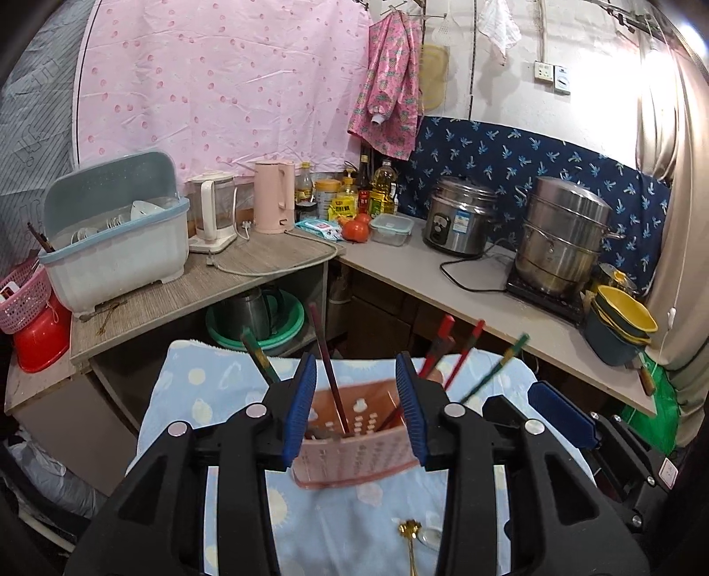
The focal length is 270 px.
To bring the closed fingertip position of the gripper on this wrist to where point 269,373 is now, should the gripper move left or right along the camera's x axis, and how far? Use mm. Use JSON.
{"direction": "left", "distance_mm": 78}

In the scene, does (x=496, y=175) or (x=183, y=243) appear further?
(x=496, y=175)

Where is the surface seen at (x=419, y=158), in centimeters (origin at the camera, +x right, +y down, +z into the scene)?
(30.4, -60.9, 115.6)

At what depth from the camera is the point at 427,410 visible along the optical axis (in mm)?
81

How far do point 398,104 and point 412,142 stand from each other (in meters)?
0.193

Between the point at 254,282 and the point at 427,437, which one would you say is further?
the point at 254,282

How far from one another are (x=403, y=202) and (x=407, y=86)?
23.51 inches

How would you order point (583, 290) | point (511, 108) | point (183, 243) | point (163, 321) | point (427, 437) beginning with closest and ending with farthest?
point (427, 437), point (163, 321), point (183, 243), point (583, 290), point (511, 108)

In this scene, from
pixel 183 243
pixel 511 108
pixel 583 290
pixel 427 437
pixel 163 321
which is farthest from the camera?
pixel 511 108

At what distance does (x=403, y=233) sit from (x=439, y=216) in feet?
0.461

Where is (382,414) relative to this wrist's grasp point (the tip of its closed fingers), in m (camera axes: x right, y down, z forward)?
(0.035, 0.125, 0.187)

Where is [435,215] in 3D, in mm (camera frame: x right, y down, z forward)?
(282, -254, 900)

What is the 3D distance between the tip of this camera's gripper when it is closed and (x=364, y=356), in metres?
1.018

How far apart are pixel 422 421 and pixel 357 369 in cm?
40.3

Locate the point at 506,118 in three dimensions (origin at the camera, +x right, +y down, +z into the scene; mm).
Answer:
(662, -740, 890)

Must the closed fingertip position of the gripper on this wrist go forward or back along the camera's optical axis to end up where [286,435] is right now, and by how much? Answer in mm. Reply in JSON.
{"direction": "back", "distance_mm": 59}

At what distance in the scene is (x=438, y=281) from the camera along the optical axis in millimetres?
759

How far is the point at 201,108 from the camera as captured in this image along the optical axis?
59.9 centimetres

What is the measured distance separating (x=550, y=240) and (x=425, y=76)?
3.361 ft

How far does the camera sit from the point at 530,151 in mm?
801

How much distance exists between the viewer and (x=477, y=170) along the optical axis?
98.9cm

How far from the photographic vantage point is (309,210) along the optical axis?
103.5 centimetres

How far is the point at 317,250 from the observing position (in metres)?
0.791

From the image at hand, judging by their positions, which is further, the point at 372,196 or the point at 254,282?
the point at 372,196

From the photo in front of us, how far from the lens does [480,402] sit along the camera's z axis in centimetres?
40.9

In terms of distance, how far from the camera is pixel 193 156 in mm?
660

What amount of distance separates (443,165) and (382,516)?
1.232 metres
